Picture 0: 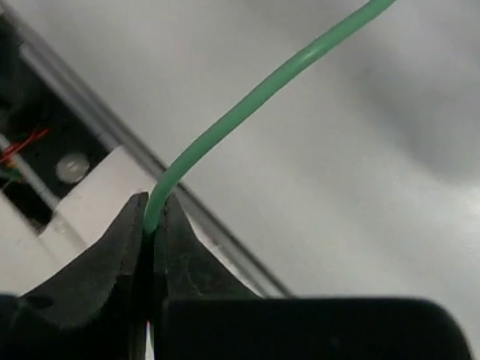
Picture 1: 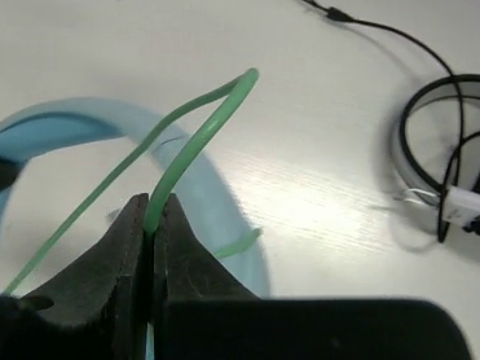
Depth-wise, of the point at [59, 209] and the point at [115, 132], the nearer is the point at [115, 132].
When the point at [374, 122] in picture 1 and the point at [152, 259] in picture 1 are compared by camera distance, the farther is the point at [374, 122] in picture 1.
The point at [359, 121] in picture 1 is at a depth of 52.7 cm.
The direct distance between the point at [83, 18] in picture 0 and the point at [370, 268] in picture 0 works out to 36.6 cm.
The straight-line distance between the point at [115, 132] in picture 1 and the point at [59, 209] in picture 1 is 24.5 cm.
